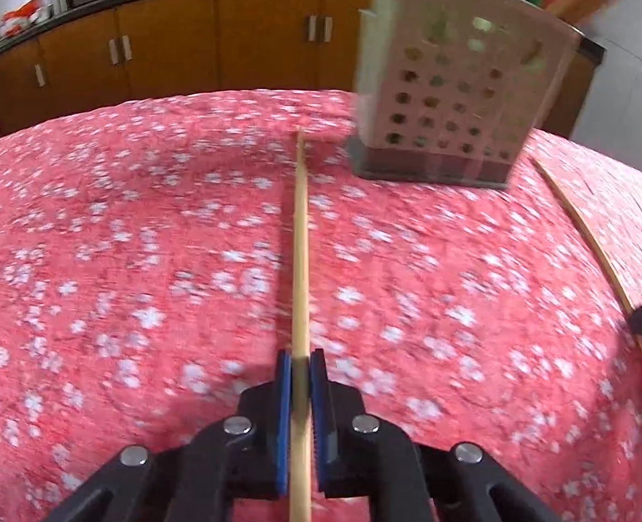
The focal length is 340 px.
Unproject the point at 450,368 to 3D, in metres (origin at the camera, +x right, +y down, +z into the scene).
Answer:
(0.058, 0.046, 0.135)

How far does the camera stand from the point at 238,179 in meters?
0.208

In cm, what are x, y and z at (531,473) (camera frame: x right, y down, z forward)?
(9.4, 9.0, 10.2)

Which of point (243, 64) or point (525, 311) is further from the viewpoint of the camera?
point (243, 64)

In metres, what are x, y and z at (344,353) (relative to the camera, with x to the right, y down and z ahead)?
(0.010, 0.038, 0.136)

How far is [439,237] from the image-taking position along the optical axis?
0.189 metres

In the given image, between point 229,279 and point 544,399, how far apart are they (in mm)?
166

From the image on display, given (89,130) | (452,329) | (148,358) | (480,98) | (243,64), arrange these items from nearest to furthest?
1. (148,358)
2. (452,329)
3. (480,98)
4. (89,130)
5. (243,64)

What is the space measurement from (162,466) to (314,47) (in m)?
1.368

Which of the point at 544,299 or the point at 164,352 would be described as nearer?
the point at 164,352

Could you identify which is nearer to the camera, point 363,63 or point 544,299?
point 544,299

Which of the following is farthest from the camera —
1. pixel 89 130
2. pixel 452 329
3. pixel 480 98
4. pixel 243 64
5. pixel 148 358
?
pixel 243 64

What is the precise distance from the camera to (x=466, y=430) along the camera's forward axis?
0.381 ft

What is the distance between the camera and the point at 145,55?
3.205 feet

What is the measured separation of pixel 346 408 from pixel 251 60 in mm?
1337

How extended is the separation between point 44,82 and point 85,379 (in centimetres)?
154.7

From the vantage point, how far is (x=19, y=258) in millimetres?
149

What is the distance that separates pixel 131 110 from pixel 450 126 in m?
0.297

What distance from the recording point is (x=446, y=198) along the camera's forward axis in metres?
0.217

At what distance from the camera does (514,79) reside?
0.535 ft

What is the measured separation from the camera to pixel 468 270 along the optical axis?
0.570ft

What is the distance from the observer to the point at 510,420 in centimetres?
11.9

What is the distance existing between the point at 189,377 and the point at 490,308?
5.81 inches
